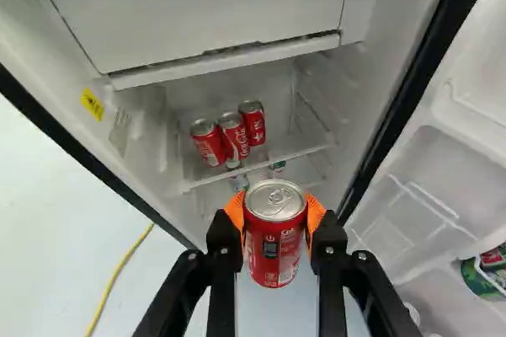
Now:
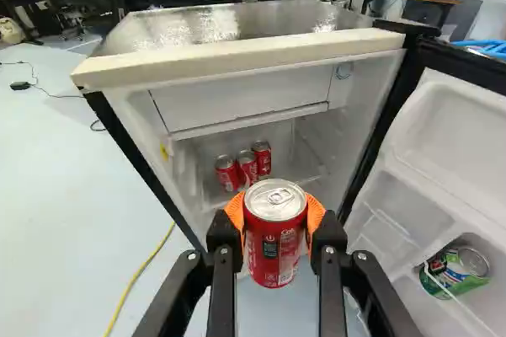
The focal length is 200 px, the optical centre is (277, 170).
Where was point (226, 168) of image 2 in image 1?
[205, 136]
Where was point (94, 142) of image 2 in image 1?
hidden
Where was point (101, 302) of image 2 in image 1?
[85, 292]
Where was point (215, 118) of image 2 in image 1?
[171, 52]
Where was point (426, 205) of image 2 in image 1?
[494, 174]
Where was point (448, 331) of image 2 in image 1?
out of view
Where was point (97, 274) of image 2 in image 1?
[80, 262]
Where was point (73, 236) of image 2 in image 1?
[55, 221]
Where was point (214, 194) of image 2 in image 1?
[195, 170]
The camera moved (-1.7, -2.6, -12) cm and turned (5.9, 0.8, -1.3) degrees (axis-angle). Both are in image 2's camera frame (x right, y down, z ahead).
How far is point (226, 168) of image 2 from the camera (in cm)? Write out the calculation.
Match in image 1: (205, 136)
Lens distortion: small
With the camera's turn undone = (205, 136) rotated by (-5.9, -0.8, 1.3) degrees = (203, 155)
Parallax in x = 203 - 226 = -23 px
Pixels from centre = 203 - 277 = -74 px
Depth = (focal length * move right - pixels from centre * move ahead) / parallax = (200 * (-1.7) - (-74) * (-12)) / (-23) = (-340 - 888) / (-23) = -1228 / (-23) = 53.4 cm
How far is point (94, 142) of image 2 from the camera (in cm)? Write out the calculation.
Match in image 1: hidden, so can't triangulate
Depth by eye: about 137.1 cm
